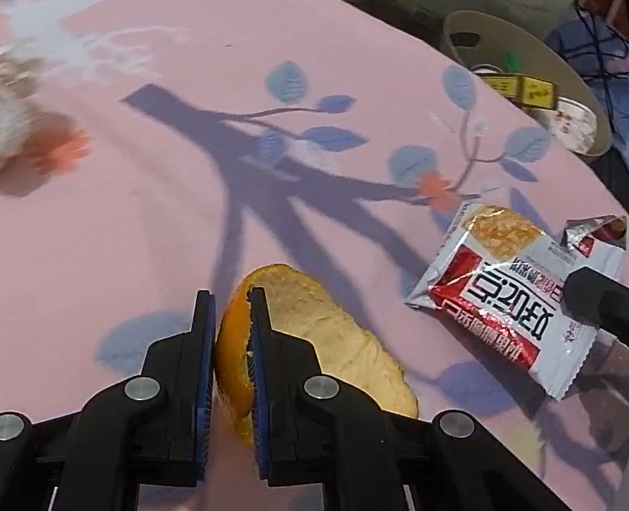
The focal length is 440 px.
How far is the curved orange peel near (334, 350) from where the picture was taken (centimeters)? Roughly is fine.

13 cm

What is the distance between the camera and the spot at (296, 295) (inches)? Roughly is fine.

5 in

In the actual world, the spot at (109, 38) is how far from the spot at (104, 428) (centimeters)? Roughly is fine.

27 cm

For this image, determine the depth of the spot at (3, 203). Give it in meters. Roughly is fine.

0.16 m

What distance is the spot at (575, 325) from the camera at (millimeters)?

165 mm

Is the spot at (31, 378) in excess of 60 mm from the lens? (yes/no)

Yes

